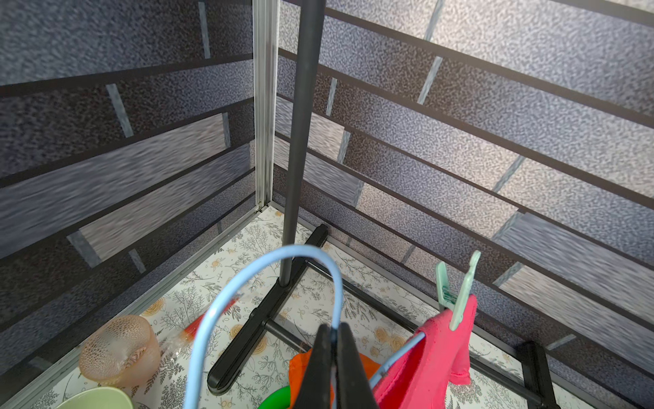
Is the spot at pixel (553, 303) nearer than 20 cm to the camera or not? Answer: nope
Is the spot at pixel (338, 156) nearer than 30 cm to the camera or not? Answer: nope
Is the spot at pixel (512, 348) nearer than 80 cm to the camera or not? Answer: yep
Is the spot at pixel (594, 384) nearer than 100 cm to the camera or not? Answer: yep
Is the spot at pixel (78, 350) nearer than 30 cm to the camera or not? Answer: nope
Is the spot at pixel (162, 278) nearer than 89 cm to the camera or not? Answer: yep
